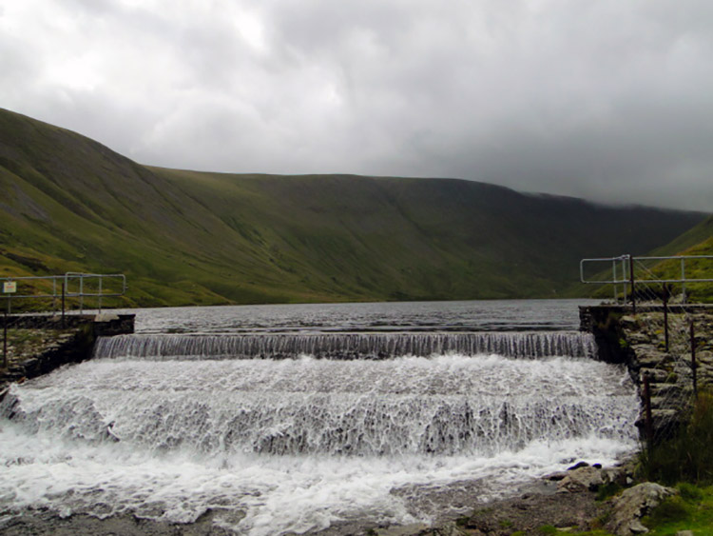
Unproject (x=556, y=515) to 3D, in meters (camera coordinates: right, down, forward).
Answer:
(4.91, 6.06, 12.48)

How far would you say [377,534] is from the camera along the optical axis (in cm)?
1251

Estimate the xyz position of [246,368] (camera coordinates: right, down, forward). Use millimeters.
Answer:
(-5690, 5222, 26391)

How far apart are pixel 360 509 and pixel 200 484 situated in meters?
5.87

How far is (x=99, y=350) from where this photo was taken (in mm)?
31625

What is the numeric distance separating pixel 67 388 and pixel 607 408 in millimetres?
24077

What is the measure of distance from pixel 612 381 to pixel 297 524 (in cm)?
1542

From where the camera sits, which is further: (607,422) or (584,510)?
(607,422)

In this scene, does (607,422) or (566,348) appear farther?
(566,348)

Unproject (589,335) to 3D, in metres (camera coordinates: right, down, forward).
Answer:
(12.20, 3.53, 26.62)

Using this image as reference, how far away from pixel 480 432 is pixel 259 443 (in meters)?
8.28

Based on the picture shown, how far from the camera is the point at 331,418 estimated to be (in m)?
19.7

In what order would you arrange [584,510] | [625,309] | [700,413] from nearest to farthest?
[584,510]
[700,413]
[625,309]

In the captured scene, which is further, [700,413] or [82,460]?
[82,460]

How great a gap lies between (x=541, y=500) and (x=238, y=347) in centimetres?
1993

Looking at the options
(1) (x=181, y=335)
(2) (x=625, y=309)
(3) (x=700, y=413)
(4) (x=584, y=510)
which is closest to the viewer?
(4) (x=584, y=510)

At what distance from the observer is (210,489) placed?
16234mm

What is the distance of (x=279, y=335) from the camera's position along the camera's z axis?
29.7 metres

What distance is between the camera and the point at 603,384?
21766 millimetres

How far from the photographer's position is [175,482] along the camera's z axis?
17031mm

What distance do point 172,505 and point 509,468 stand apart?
34.8 feet

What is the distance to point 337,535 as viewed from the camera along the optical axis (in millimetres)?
12641

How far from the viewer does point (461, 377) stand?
76.7 feet
